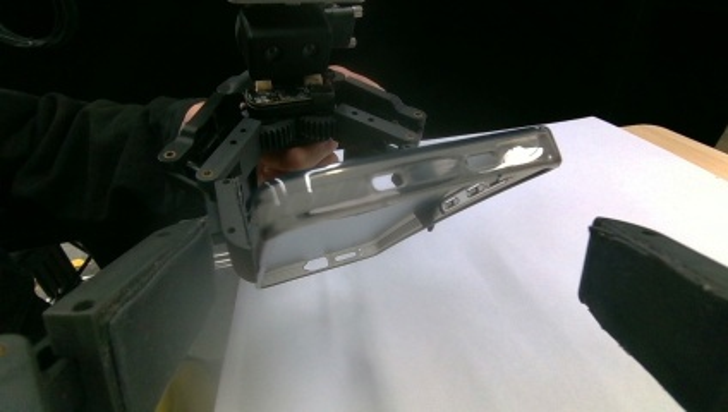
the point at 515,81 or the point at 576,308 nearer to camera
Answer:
the point at 576,308
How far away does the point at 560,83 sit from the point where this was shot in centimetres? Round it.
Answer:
approximately 118 cm
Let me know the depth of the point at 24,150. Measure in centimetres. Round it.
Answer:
approximately 32 cm
